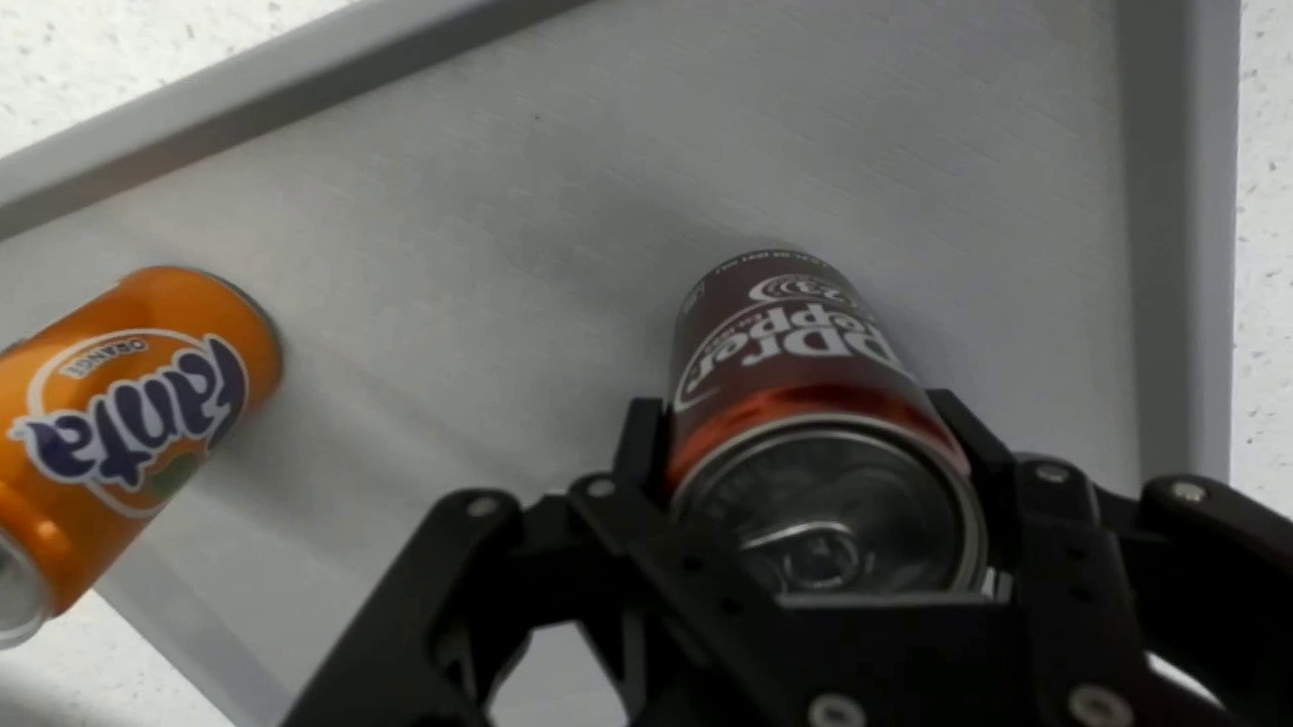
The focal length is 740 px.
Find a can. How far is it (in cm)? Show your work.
Location: (814, 465)
Endpoints: (668, 420), (943, 423)
Span in pixels = √((943 - 668)² + (423 - 420)²) = 275 px
Actual span ≈ 5.1 cm
Distance from the camera = focal length × actual span / span in pixels = 740 × 5.1 / 275 = 13.7 cm
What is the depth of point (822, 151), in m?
0.207
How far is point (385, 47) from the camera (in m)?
0.188
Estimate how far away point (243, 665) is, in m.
0.337
